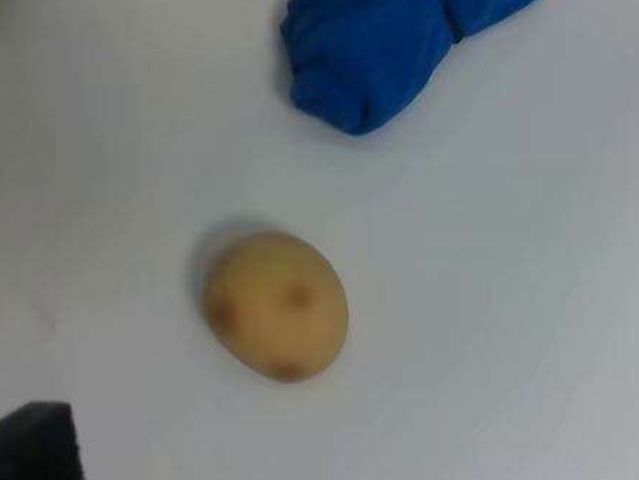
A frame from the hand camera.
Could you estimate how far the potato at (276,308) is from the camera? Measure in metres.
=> 0.402
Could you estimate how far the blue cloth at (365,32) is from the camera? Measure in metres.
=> 0.429
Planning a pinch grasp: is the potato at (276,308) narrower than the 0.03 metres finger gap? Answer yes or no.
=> no
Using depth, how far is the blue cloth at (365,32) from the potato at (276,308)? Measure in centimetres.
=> 14.2
